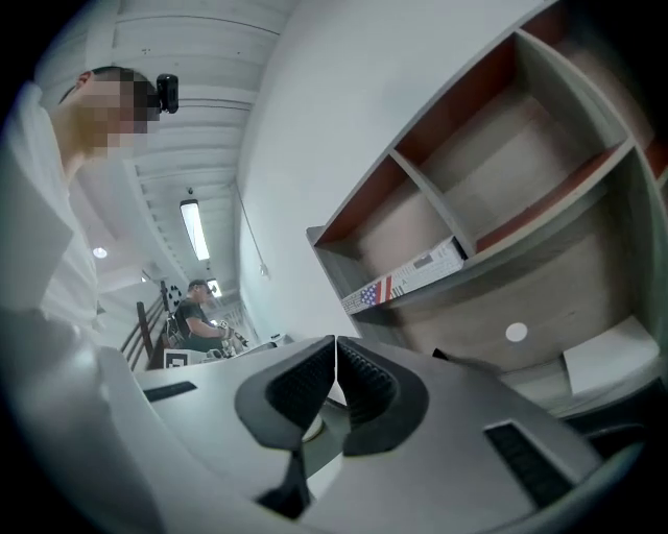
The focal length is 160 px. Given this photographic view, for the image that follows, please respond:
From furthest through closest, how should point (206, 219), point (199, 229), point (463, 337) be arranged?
point (206, 219), point (199, 229), point (463, 337)

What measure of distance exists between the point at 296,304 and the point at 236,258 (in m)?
2.732

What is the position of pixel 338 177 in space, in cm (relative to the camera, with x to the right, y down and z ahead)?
(1.0, -29.5, 50.6)

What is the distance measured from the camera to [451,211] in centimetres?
22.2

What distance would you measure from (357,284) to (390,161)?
0.328 metres

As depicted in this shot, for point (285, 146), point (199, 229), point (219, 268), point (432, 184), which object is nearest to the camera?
point (432, 184)

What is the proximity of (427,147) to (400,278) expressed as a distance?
0.264 metres

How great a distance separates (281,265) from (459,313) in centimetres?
104.8

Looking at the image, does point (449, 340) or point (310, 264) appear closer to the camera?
point (449, 340)

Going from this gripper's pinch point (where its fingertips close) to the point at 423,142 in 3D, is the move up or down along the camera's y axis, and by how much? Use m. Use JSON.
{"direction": "up", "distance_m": 0.271}

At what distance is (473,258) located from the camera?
0.172 meters

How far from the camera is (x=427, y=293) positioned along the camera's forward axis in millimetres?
353

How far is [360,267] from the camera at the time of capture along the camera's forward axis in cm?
49.7

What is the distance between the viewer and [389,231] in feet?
1.327

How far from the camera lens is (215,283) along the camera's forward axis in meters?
3.636

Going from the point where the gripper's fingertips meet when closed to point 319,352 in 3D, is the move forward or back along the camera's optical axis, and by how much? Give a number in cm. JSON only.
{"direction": "back", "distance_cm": 1.9}

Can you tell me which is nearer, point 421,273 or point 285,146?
point 421,273

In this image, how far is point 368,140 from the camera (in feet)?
1.256

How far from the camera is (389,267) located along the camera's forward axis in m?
0.431

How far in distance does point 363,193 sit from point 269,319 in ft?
6.791

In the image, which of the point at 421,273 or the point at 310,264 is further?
the point at 310,264

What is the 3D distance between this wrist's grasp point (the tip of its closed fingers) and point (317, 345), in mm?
15

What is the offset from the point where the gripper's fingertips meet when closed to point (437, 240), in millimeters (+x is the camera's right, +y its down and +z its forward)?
(237, -104, 211)

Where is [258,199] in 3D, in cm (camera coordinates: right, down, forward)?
(-64.5, -52.7, 118.4)

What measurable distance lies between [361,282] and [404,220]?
0.216m

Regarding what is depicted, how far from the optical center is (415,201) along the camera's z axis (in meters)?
0.332

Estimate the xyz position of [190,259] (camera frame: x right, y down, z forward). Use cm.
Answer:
(-304.6, -7.9, 261.4)
